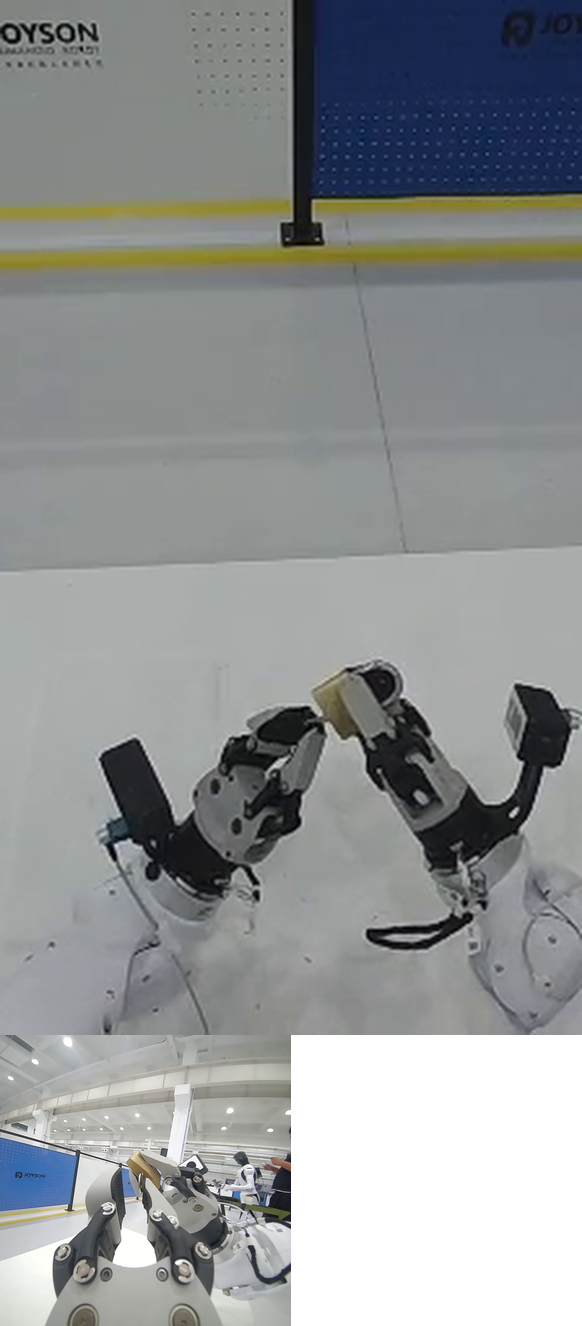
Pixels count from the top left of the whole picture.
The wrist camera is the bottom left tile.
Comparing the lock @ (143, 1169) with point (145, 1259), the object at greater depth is point (145, 1259).
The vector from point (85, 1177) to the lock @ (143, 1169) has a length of 281.1cm.
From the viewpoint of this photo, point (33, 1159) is 172.8cm away.
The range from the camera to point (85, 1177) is 267.1cm.
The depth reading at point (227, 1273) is 18.3cm.
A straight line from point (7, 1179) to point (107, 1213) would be 221.2cm long.
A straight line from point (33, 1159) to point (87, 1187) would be 115.8cm long.
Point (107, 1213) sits 8.8cm from the camera.
